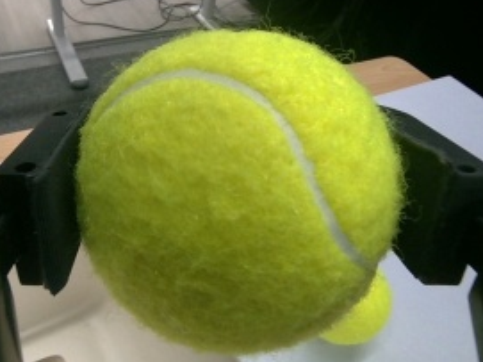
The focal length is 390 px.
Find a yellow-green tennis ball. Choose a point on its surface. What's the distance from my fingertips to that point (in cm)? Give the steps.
Where the fingertips would meet: pixel (216, 145), depth ≈ 10.8 cm
Yellow-green tennis ball: pixel (360, 325), depth ≈ 25.7 cm
Forward = object depth - fingertip depth = 25.7 - 10.8 = 14.9 cm
Right of the fingertips ≈ 10.3 cm
Down from the fingertips ≈ 11.4 cm
Total distance = sqrt(forward^2 + right^2 + down^2) = sqrt(14.9^2 + 10.3^2 + 11.4^2) = 21.4 cm
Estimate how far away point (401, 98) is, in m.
0.558
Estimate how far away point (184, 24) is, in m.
2.140
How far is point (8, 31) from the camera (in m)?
1.802
